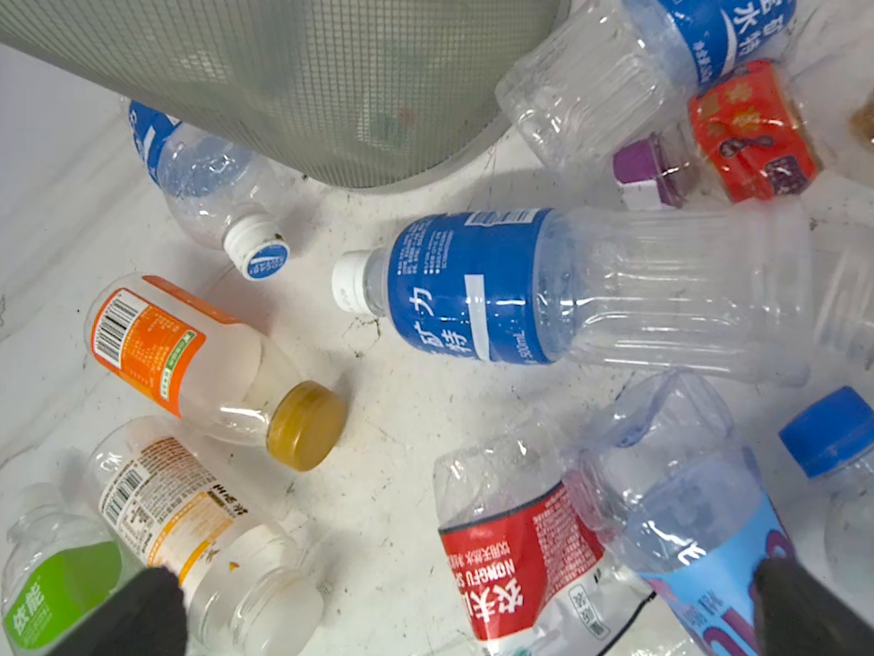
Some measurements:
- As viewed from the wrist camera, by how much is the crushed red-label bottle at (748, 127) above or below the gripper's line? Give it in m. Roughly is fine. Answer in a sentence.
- Go 0.02 meters up.
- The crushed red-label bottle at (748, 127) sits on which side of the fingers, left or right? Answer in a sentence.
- Pretty sure it's right.
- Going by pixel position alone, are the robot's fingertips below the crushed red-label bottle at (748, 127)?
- Yes.
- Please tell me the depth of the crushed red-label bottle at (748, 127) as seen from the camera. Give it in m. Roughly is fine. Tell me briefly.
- Estimated at 0.23 meters.
